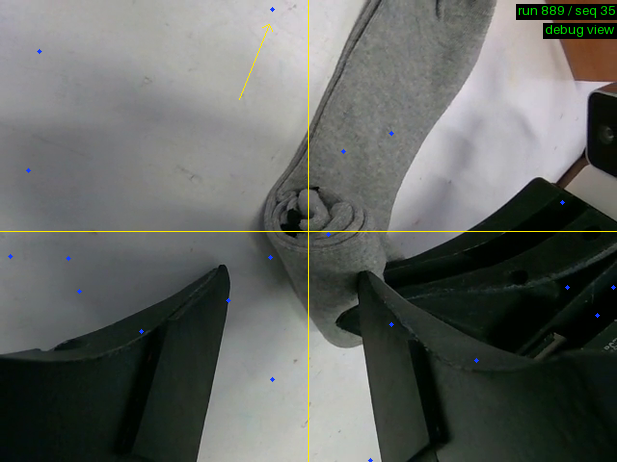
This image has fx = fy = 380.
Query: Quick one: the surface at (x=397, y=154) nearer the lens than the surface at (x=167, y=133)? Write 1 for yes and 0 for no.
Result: 0
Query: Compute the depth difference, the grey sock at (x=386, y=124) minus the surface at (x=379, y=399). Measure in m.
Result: About 0.084 m
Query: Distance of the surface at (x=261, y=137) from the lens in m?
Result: About 0.145 m
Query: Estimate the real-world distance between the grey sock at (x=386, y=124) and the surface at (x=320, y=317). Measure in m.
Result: About 0.101 m
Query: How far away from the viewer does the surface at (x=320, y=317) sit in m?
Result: About 0.174 m
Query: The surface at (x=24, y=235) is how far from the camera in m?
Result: About 0.103 m
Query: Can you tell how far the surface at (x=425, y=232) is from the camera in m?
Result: About 0.261 m
